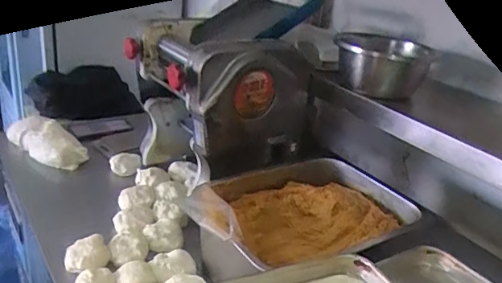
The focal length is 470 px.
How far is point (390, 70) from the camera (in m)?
0.895
